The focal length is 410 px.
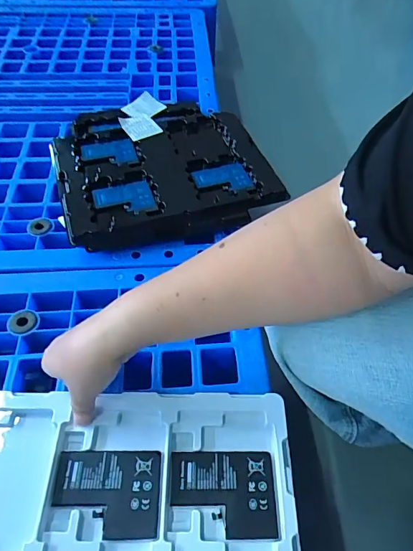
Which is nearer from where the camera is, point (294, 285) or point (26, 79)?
point (294, 285)

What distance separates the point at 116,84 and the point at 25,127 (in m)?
0.200

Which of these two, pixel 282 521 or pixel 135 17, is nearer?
pixel 282 521

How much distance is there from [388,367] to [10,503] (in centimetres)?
33.6

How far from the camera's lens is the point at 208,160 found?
1.941 ft

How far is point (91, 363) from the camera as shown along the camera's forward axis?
31.3 centimetres

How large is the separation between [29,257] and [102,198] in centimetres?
12.0

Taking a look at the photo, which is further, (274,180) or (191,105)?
(191,105)

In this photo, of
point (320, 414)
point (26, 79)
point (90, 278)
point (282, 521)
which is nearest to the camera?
point (282, 521)

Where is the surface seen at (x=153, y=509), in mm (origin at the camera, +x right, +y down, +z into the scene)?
(-45, 197, 344)

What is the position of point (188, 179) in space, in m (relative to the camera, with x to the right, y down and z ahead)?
(-0.024, -0.134, 0.564)

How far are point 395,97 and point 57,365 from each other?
255.1 cm

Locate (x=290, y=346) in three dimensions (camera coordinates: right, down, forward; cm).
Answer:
(7.4, 6.3, 35.8)

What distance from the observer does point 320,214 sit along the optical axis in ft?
0.909

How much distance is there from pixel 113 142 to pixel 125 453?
44.5 centimetres

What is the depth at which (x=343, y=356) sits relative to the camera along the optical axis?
0.323 metres

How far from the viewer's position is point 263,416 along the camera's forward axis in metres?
0.391

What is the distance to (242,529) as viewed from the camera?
337mm

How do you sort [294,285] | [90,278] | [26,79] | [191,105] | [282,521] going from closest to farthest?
[294,285] → [282,521] → [90,278] → [191,105] → [26,79]

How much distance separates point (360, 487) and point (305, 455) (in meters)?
0.078

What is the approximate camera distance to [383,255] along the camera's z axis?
0.822ft

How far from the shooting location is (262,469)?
0.363 m

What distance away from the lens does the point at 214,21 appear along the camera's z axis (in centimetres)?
105.9
